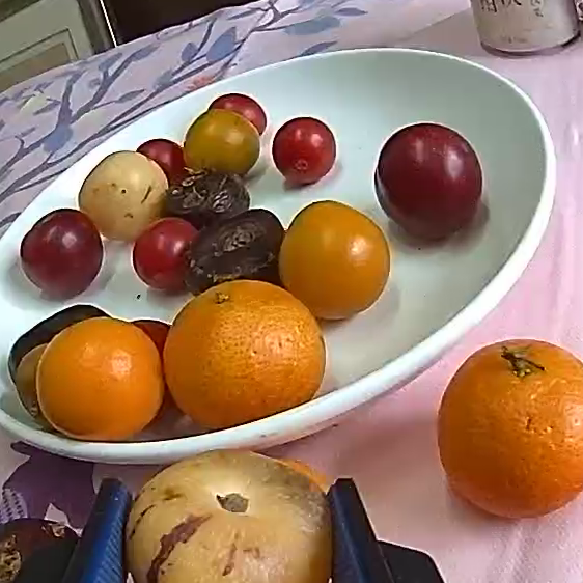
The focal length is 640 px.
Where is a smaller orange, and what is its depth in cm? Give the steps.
Location: (102, 365)
Opposite edges: (36, 378), (162, 378)
Size in pixels = 162 - 36 = 126 px
Real size ~ 3.7 cm
Depth = focal length * real size / size in pixels = 640 * 3.7 / 126 = 18.8 cm
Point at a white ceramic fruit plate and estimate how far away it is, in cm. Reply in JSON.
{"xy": [367, 94], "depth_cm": 30.7}
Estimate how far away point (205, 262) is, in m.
0.23
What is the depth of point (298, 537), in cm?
10.8
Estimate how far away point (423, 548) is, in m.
0.16
